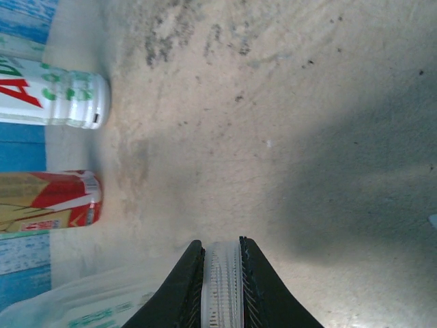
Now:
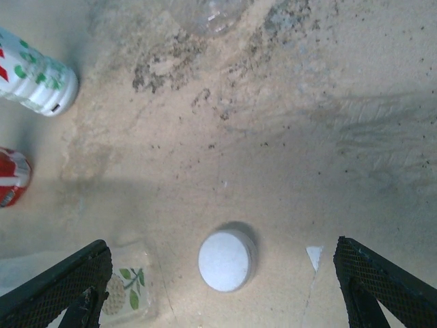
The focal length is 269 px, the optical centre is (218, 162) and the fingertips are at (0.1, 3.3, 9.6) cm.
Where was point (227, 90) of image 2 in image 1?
[238, 12]
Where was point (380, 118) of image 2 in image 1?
out of view
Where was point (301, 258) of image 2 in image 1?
[422, 236]
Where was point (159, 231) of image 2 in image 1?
[210, 225]
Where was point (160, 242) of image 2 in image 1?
[214, 238]
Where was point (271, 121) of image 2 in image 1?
[309, 22]
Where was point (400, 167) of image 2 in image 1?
out of view
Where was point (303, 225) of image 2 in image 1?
[412, 177]
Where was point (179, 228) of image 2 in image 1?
[229, 217]
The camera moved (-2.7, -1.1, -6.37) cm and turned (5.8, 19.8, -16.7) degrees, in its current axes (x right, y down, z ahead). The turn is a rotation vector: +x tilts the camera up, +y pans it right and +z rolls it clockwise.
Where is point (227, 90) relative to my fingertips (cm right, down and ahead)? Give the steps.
Same point in image 1: (238, 12)
Lens distortion: small
Corrected for the turn = (238, 12) rotated by (-5.8, -19.8, 16.7) degrees = (183, 43)
Shift in y = 43 - 90 = -47 px
Pixels from centre = 43 - 162 = -119 px
Depth = (focal length * move down - pixels from centre * move ahead) / shift = (269 * (-1.1) - (-119) * (-6.37)) / (-47) = (-295.9 - 758.03) / (-47) = -1053.93 / (-47) = 22.4 cm
Right of the camera = (x - centre x) * depth / focal length = (227 - 218) * 22.4 / 269 = 0.7 cm
Down from the camera = (y - centre y) * depth / focal length = (90 - 162) * 22.4 / 269 = -6.0 cm
Offset = (right, down, depth) - fingertips = (0.7, -6.0, 22.4) - (0.1, 3.3, 9.6) = (0.6, -9.3, 12.8) cm
Is that point where the fingertips would close? no
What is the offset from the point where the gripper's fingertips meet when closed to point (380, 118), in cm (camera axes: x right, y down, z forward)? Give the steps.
Same point in image 1: out of view, so can't triangulate
Estimated depth: about 16.2 cm
Right of the camera: about 9.9 cm
Down from the camera: about -2.7 cm
Offset = (right, down, depth) - fingertips = (9.9, -2.7, 16.2) - (0.1, 3.3, 9.6) = (9.8, -6.0, 6.6) cm
Is that point where the fingertips would close? no
